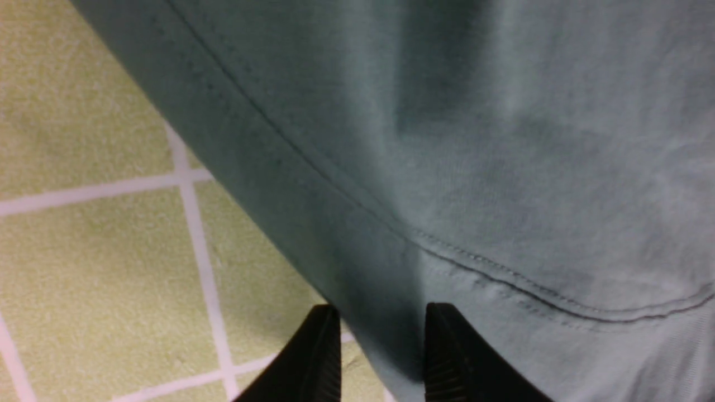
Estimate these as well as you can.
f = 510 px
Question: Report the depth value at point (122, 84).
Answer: 92 mm or so.

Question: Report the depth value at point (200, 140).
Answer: 100 mm or so.

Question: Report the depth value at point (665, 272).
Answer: 163 mm or so.

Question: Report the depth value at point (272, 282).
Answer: 115 mm or so.

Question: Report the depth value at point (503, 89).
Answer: 121 mm or so.

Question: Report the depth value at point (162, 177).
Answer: 100 mm or so.

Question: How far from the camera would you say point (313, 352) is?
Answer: That's 91 mm.

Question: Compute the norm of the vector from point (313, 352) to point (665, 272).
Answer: Just about 128 mm.

